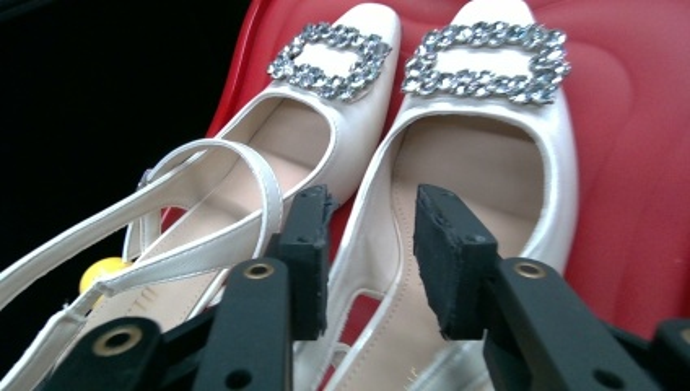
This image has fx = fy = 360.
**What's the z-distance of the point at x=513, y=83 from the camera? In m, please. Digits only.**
0.129

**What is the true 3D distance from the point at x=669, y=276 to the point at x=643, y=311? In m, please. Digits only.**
0.016

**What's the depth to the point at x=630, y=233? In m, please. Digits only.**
0.136

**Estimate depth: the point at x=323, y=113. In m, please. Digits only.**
0.154

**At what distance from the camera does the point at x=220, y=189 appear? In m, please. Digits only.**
0.184

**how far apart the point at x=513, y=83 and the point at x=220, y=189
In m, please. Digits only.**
0.143

